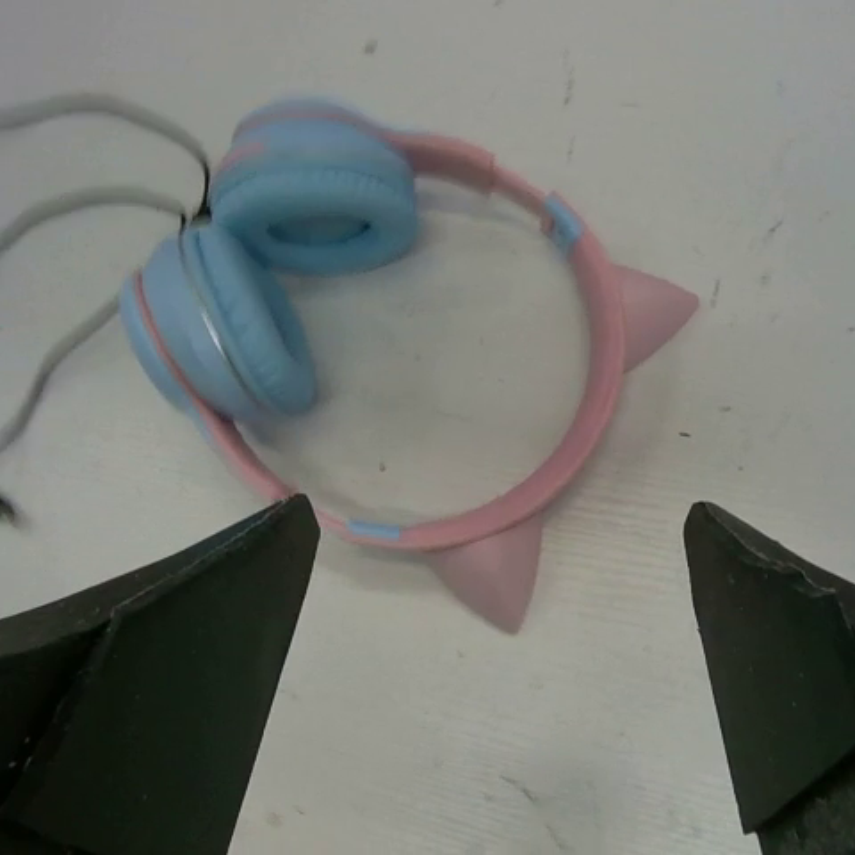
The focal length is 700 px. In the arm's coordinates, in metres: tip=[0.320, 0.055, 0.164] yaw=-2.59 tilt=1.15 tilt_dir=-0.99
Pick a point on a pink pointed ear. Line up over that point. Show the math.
Pink pointed ear: pixel (488, 570)
Where the gripper would land: (536, 569)
Error right in the image: about -0.019 m
Error up in the image: about -0.001 m
Image right, in the arm's axes = (cos(yaw), sin(yaw)) = (cos(-2.59), sin(-2.59)) = (-0.852, -0.524)
Image up, in the arm's axes = (-sin(yaw), cos(yaw)) = (0.524, -0.852)
Move = error right * image right + error up * image up = -0.019 * (-0.852, -0.524) + (-0.001) * (0.524, -0.852) = (0.016, 0.011) m
Target = tip + move = (0.320, 0.055) + (0.016, 0.011) = (0.336, 0.066) m
Distance to move = sqrt(0.016^2 + 0.011^2) = 0.019 m
Lined up before the move (within 0.02 m)? 0.019 < 0.02, so yes
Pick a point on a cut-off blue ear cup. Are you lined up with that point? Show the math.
Cut-off blue ear cup: pixel (310, 191)
Where the gripper would land: (536, 569)
Error right in the image: about -0.081 m
Error up in the image: about 0.133 m
Image right, in the arm's axes = (cos(yaw), sin(yaw)) = (cos(-2.59), sin(-2.59)) = (-0.852, -0.524)
Image up, in the arm's axes = (-sin(yaw), cos(yaw)) = (0.524, -0.852)
Move = error right * image right + error up * image up = -0.081 * (-0.852, -0.524) + 0.133 * (0.524, -0.852) = (0.139, -0.071) m
Target = tip + move = (0.320, 0.055) + (0.139, -0.071) = (0.459, -0.016) m
Distance to move = sqrt(0.139^2 + (-0.071)^2) = 0.156 m
Lined up (within 0.02 m)? 0.156 >= 0.02, so no
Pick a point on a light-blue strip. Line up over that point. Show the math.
Light-blue strip: pixel (565, 236)
Where the gripper would land: (536, 569)
Error right in the image: about 0.013 m
Error up in the image: about 0.143 m
Image right, in the arm's axes = (cos(yaw), sin(yaw)) = (cos(-2.59), sin(-2.59)) = (-0.852, -0.524)
Image up, in the arm's axes = (-sin(yaw), cos(yaw)) = (0.524, -0.852)
Move = error right * image right + error up * image up = 0.013 * (-0.852, -0.524) + 0.143 * (0.524, -0.852) = (0.064, -0.129) m
Target = tip + move = (0.320, 0.055) + (0.064, -0.129) = (0.384, -0.074) m
Distance to move = sqrt(0.064^2 + (-0.129)^2) = 0.144 m
Lined up before the move (within 0.02 m)? 0.144 >= 0.02, so no
